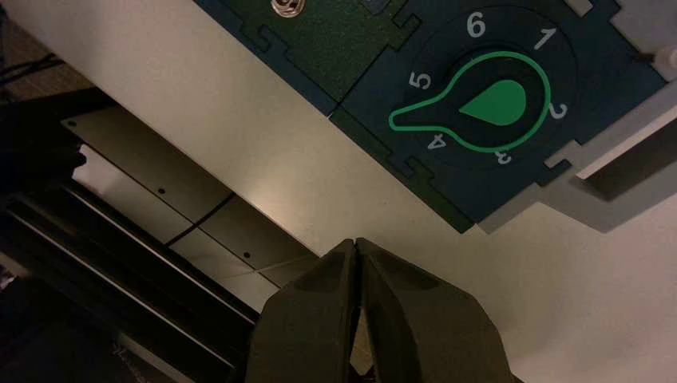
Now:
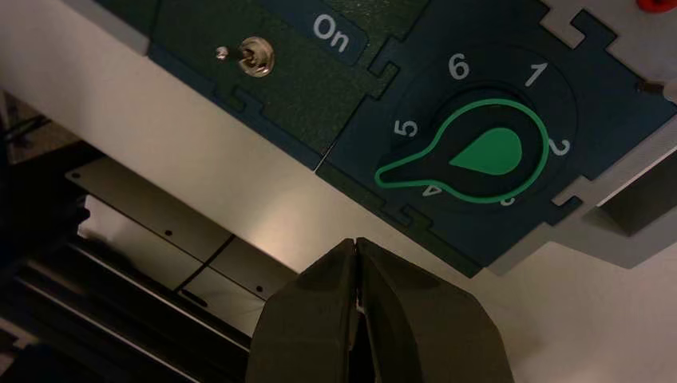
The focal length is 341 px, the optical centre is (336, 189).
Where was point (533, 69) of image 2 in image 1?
[543, 33]
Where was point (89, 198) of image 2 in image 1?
[84, 147]
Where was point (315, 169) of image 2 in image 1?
[329, 115]
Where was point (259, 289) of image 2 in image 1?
[247, 255]
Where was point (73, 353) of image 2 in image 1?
[62, 288]
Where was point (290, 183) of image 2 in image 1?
[295, 143]
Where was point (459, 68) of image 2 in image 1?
[476, 26]
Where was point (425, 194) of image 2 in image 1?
[430, 147]
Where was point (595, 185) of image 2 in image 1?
[584, 150]
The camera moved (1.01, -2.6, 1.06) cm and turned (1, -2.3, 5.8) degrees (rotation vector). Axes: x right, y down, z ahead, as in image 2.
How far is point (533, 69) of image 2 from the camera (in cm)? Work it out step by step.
Same point in image 1: (543, 33)
Lens distortion: small
Without the rotation = (543, 33) rotated by (-1, 2.3, -5.8) degrees = (543, 15)
Parallax in y = 15 − 69 = -54 px
Pixels from centre = 15 − 189 = -174 px
Depth = (focal length × move down − pixels from centre × move ahead) ÷ parallax = (341 × (-2.6) − (-174) × 1.06) ÷ (-54) = (-886.6 − (-184.44)) ÷ (-54) = -702.16 ÷ (-54) = 13.0 cm
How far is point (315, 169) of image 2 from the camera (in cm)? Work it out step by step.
Same point in image 1: (329, 115)
Lens distortion: small
Without the rotation = (329, 115) rotated by (-1, 2.3, -5.8) degrees = (336, 122)
Parallax in y = 122 − 169 = -47 px
Pixels from centre = 122 − 189 = -67 px
Depth = (focal length × move down − pixels from centre × move ahead) ÷ parallax = (341 × (-2.6) − (-67) × 1.06) ÷ (-47) = (-886.6 − (-71.02)) ÷ (-47) = -815.58 ÷ (-47) = 17.4 cm
